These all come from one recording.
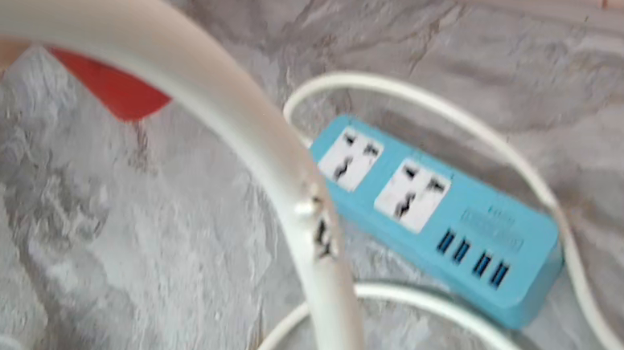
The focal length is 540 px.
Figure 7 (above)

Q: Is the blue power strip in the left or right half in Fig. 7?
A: right
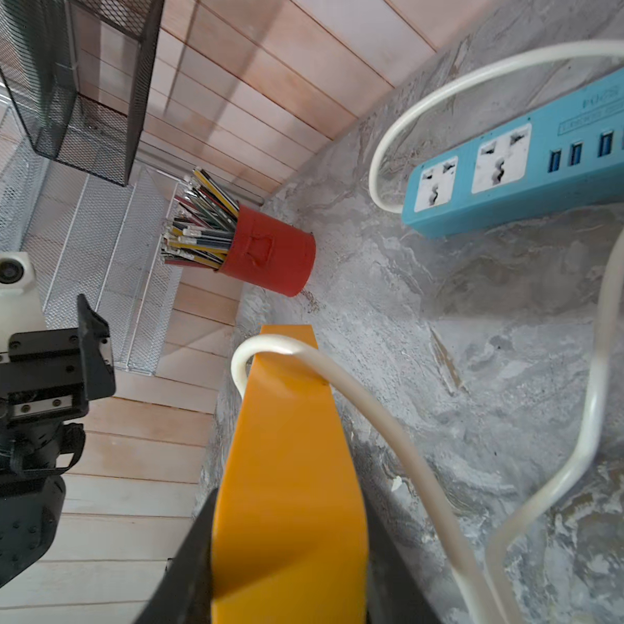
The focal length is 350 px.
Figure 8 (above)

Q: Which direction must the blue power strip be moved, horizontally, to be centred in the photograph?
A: left
